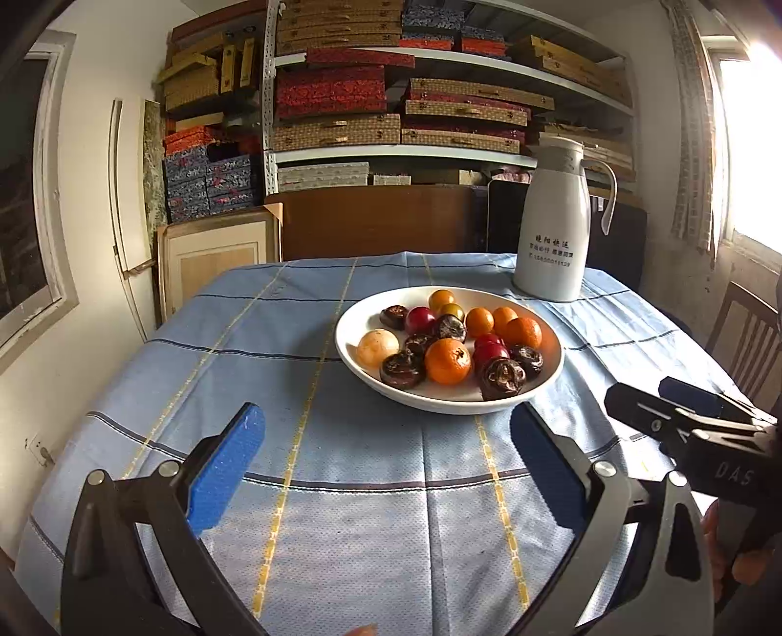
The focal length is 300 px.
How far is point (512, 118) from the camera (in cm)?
100.3
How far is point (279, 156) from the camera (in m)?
1.090
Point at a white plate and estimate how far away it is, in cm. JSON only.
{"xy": [468, 392], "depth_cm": 27.9}
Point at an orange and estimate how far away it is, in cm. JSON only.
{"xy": [446, 361], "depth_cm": 26.6}
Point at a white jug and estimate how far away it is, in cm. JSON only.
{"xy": [555, 221], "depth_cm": 44.0}
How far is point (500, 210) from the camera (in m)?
1.144
